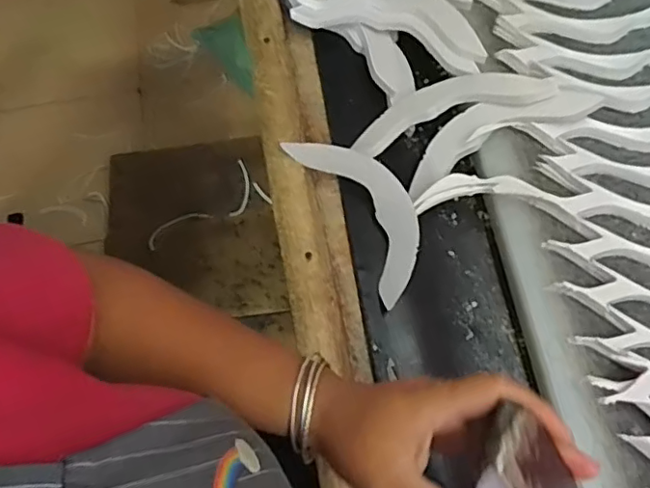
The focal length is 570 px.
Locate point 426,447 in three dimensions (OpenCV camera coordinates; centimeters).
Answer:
(5.6, 11.1, 31.3)

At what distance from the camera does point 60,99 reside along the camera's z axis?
176.7 cm

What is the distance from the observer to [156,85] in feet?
5.81

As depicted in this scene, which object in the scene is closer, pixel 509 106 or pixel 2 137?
pixel 509 106

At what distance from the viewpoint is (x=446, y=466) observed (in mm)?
358

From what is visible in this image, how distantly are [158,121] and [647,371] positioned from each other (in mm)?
1514

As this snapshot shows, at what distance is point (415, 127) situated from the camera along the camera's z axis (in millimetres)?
575

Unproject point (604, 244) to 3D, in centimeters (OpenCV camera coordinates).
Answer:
(23.6, 0.0, 48.3)

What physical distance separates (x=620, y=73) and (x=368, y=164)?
264mm

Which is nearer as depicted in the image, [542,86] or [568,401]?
[568,401]

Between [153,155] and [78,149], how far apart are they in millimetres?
249

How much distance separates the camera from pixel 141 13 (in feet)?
7.20

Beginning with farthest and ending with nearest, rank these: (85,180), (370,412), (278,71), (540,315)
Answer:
(85,180)
(278,71)
(540,315)
(370,412)

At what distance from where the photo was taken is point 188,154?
1608 millimetres

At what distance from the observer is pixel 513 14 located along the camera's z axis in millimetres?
566

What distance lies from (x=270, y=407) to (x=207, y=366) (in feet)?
0.16

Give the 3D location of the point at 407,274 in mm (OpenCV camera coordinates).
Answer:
(72, 27, 502)

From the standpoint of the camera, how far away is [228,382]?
0.37 meters

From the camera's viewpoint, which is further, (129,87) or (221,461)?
(129,87)

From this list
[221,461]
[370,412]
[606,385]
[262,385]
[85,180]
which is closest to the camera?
[221,461]

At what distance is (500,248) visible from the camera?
0.52 metres

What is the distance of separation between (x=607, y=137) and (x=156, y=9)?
6.729 feet

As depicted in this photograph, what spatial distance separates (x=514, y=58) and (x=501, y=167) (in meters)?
0.11
